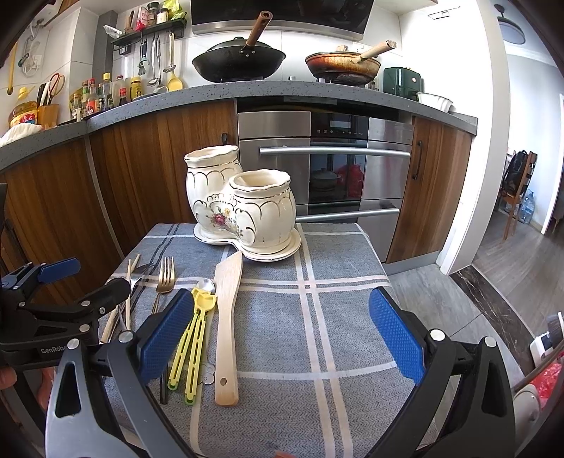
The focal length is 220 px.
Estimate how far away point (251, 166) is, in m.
0.581
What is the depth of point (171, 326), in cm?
8.1
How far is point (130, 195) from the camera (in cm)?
54.2
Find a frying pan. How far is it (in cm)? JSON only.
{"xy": [343, 67], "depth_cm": 61.2}
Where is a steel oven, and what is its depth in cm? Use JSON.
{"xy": [347, 164], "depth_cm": 63.0}
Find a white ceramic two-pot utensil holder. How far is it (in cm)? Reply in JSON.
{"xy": [247, 210], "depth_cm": 26.0}
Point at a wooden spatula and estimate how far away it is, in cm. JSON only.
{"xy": [230, 269], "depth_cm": 27.8}
